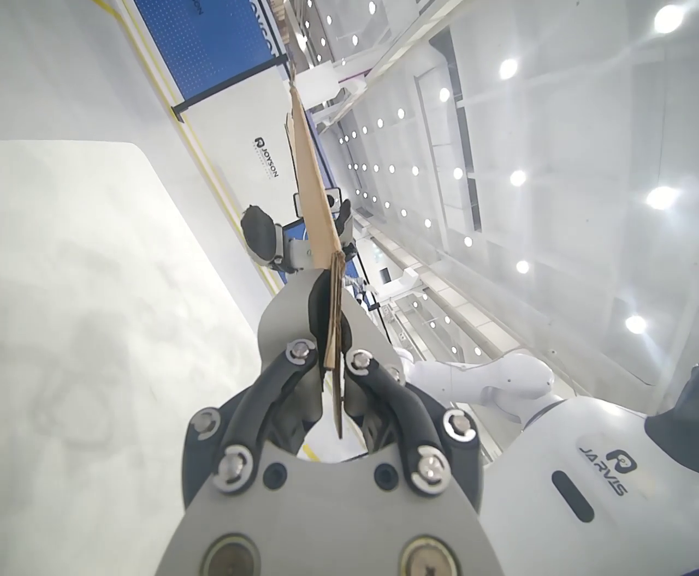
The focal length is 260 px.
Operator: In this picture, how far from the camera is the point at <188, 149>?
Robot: 2.43 m
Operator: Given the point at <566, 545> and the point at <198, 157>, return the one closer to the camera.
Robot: The point at <566, 545>
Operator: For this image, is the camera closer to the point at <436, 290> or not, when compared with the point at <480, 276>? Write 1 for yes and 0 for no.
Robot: 0
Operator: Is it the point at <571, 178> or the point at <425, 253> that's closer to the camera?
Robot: The point at <571, 178>
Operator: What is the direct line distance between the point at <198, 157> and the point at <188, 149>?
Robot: 0.18 m
